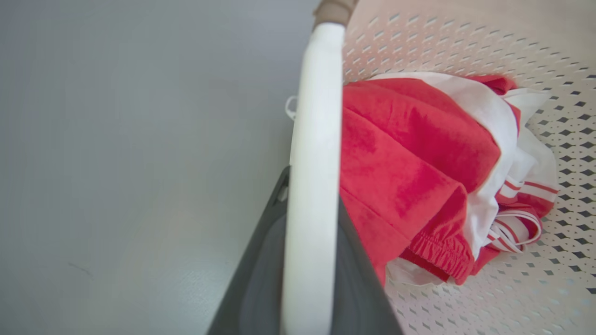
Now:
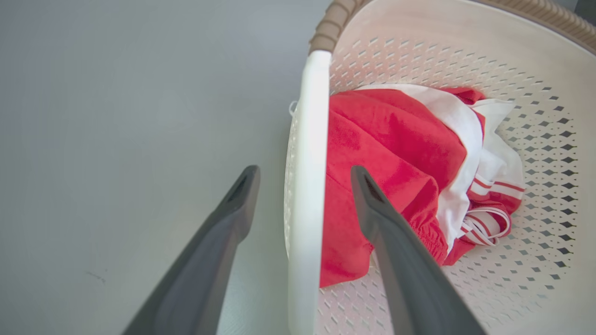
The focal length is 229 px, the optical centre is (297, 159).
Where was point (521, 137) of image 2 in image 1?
[555, 132]
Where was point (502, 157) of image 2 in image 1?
[533, 154]
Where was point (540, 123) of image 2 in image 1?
[580, 117]
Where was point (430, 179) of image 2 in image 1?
[459, 187]
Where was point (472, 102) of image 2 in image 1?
[503, 92]
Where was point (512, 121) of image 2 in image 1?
[546, 113]
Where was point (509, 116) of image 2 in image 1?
[543, 107]
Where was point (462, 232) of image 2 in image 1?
[488, 240]
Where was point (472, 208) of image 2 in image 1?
[499, 212]
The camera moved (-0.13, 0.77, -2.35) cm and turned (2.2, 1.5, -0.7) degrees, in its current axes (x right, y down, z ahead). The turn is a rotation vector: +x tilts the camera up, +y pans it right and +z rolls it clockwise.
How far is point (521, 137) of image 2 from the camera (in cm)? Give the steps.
Match in image 1: (555, 132)
Lens distortion: too large to triangulate
Depth by eye ≈ 21.6 cm
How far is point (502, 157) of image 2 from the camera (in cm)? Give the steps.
Match in image 1: (533, 154)
Lens distortion: too large to triangulate
Depth by eye ≈ 21.7 cm
